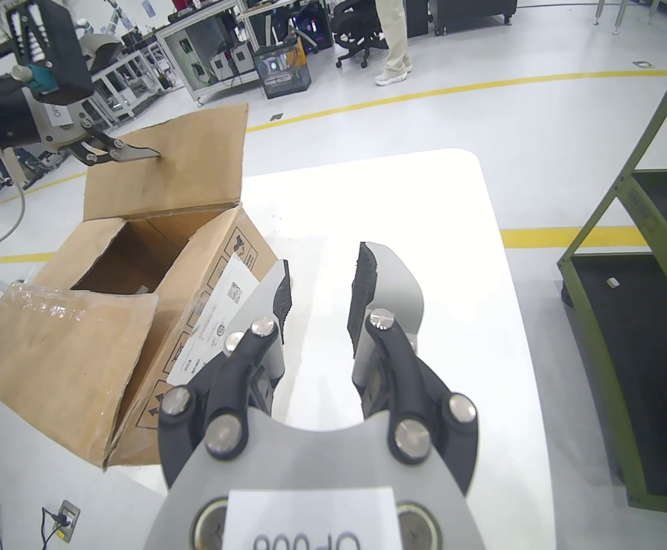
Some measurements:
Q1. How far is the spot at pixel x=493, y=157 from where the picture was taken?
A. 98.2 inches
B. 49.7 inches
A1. B.

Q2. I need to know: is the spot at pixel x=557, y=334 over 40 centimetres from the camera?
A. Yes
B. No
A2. A.

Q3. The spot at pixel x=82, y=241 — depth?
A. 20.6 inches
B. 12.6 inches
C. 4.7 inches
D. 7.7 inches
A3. B.

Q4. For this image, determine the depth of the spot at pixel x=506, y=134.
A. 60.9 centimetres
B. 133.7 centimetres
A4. B.

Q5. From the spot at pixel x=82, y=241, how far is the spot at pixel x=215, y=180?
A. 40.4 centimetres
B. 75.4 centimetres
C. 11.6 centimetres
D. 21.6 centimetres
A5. D.

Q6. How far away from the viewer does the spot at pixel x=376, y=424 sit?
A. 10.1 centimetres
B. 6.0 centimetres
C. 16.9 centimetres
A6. B.

